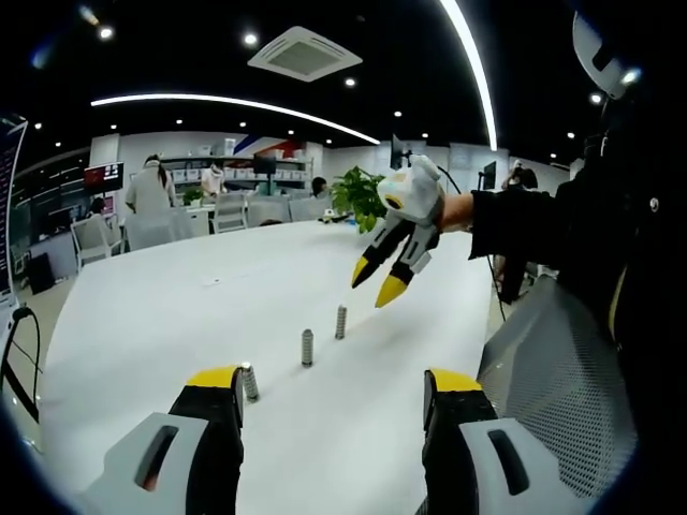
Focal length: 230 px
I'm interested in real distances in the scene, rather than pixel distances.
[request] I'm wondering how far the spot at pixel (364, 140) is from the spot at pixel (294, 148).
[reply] 2.07 meters.
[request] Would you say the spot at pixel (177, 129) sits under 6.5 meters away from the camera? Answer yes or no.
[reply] Yes.
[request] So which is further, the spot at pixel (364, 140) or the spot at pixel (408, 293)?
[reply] The spot at pixel (364, 140).
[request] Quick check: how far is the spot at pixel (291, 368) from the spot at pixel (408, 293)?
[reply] 0.35 meters.
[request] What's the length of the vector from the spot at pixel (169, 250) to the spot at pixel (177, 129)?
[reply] 5.36 meters.
